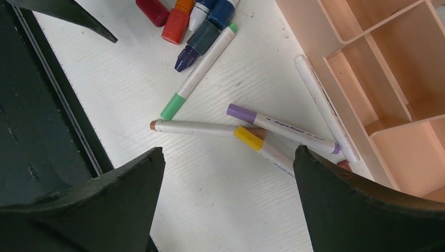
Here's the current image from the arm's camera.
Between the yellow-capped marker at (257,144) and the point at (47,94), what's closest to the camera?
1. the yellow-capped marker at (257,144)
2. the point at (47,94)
1.
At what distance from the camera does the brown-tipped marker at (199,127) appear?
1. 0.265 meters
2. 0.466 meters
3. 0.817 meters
1.
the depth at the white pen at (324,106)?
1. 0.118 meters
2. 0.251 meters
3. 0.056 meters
2.
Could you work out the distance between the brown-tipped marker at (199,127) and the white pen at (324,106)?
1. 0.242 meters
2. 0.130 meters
2.
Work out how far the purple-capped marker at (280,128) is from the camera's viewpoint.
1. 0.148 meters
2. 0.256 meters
2.
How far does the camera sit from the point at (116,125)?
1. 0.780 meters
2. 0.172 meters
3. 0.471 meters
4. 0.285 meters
4.
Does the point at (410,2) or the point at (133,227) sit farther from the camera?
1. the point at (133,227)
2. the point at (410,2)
2.
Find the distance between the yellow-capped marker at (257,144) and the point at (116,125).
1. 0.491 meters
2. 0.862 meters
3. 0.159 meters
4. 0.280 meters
3.
